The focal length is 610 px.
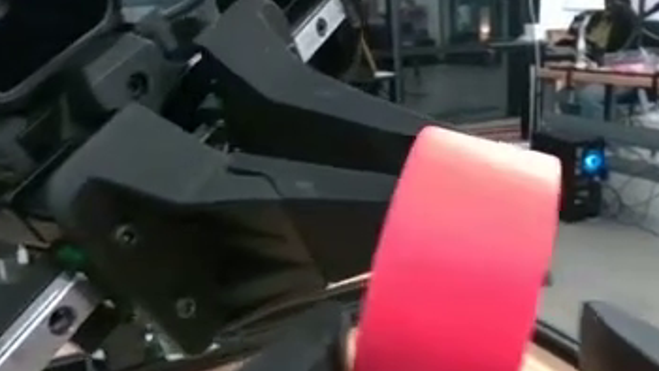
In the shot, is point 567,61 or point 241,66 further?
point 567,61

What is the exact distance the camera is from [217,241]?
0.488ft

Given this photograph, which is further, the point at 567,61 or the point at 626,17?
the point at 567,61

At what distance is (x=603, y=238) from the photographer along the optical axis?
3.119 meters

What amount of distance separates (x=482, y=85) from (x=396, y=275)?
194.66 inches

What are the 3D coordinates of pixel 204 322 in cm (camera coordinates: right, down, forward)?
(-3.0, 3.4, 15.5)

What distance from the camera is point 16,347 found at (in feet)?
0.449

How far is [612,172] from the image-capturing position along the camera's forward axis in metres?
3.518

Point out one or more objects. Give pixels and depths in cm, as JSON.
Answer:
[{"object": "roll", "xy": [452, 300], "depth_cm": 8.7}]

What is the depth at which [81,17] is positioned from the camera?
171 mm

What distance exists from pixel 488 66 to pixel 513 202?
194.91 inches

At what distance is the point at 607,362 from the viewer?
0.288 feet

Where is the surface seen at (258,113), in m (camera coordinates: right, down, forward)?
(-0.017, -0.018, 0.158)

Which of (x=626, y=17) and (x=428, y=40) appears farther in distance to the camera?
(x=428, y=40)

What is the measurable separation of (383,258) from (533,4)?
4771 millimetres

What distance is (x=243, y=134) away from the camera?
0.543ft

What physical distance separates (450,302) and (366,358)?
0.61 inches

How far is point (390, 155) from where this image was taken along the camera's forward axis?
0.140m
